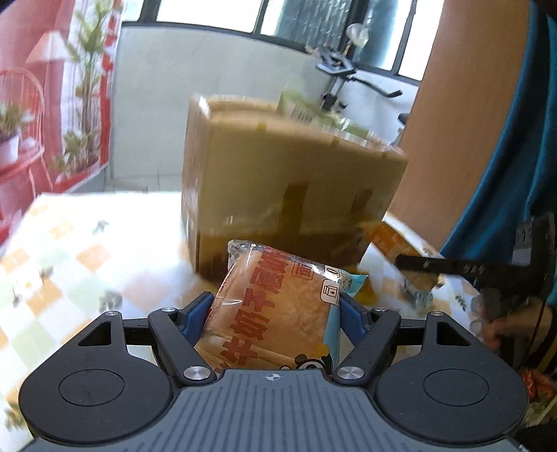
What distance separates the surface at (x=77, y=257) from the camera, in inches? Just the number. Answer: 11.6
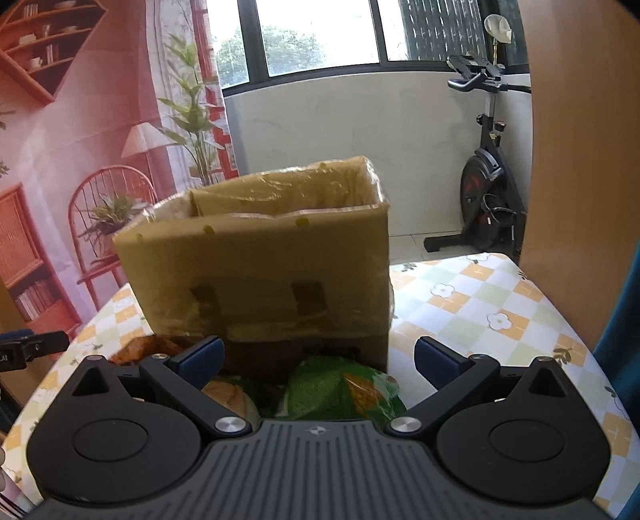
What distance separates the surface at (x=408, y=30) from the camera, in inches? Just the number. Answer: 52.5
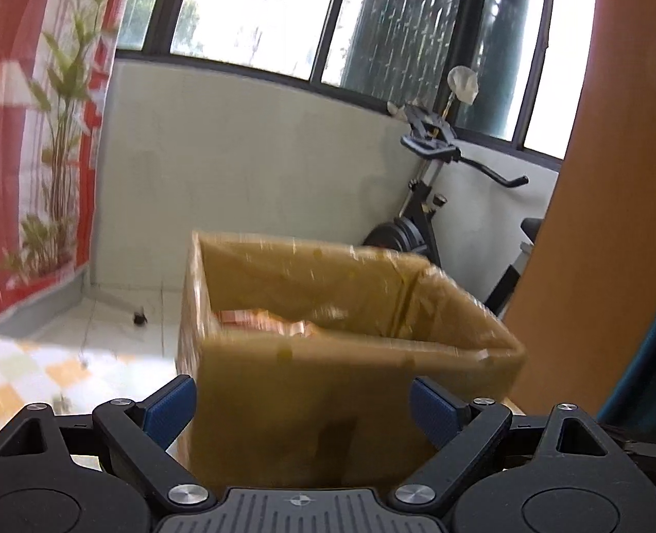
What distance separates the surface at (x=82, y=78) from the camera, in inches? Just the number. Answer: 36.7
